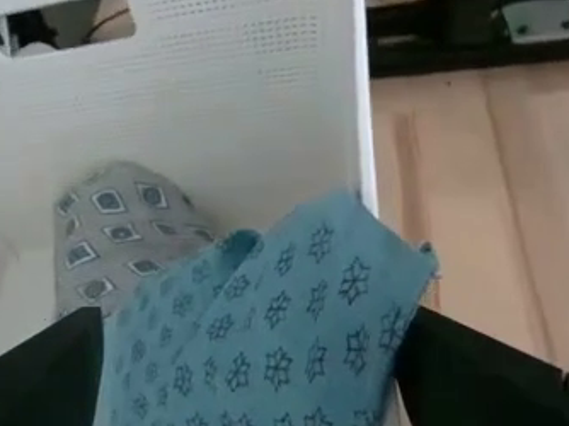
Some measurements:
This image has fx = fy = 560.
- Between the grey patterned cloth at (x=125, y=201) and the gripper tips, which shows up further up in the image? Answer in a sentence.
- The grey patterned cloth at (x=125, y=201) is further up in the image.
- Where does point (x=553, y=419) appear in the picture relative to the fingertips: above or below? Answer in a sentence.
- In the picture, point (x=553, y=419) is below the fingertips.
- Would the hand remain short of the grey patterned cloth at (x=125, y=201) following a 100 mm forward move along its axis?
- yep
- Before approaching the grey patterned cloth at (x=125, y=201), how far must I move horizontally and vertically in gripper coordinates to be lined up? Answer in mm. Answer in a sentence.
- The gripper should go 60 mm left and 36 mm down.
